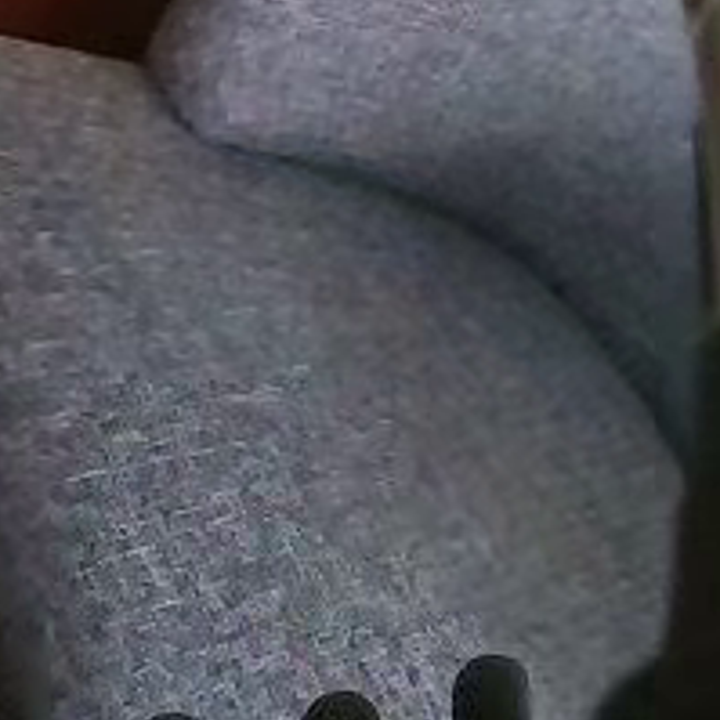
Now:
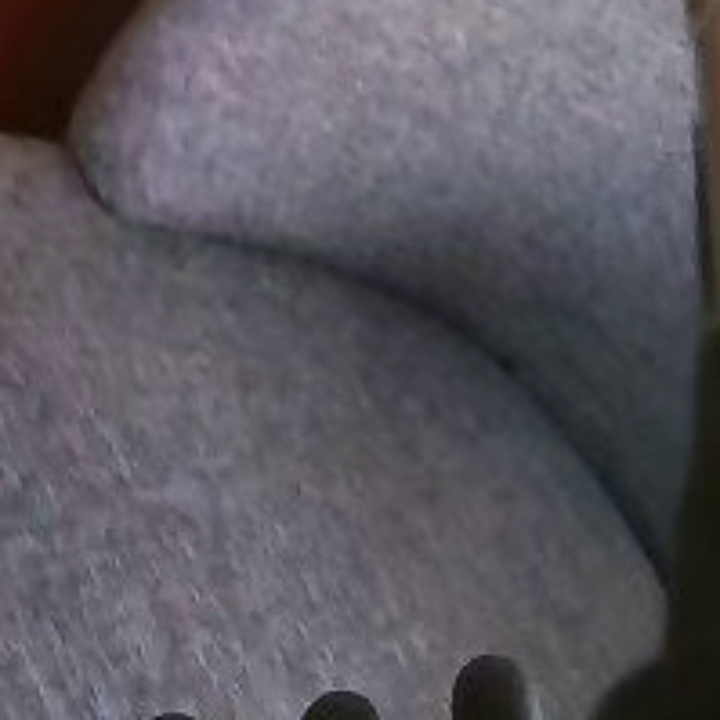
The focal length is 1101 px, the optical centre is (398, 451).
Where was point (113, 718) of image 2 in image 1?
[213, 597]
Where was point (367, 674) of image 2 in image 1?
[436, 573]
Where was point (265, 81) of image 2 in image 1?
[339, 4]
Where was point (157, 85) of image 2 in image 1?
[237, 8]
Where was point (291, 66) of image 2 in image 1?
out of view
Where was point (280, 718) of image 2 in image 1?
[359, 602]
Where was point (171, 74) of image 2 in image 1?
out of view
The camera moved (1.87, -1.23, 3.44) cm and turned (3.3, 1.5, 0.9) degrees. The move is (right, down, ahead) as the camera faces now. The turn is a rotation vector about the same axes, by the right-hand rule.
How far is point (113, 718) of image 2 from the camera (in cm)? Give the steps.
Match in image 1: (213, 597)
Lens distortion: small
Without the rotation = (213, 597) rotated by (-3.3, -1.5, -0.9) degrees = (184, 666)
Shift in x = 184 - 113 = 71 px
Pixels from centre = 184 - 398 = -214 px
Depth = (focal length * move right - pixels from centre * move ahead) / shift = (1101 * 1.87 - (-214) * 3.44) / 71 = (2058.87 - (-736.16)) / 71 = 2795.03 / 71 = 39.4 cm
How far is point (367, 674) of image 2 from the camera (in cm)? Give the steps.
Match in image 1: (436, 573)
Lens distortion: small
Without the rotation = (436, 573) rotated by (-3.3, -1.5, -0.9) degrees = (410, 637)
Shift in x = 410 - 367 = 43 px
Pixels from centre = 410 - 398 = 12 px
Depth = (focal length * move right - pixels from centre * move ahead) / shift = (1101 * 1.87 - 12 * 3.44) / 43 = (2058.87 - 41.28) / 43 = 2017.59 / 43 = 46.9 cm
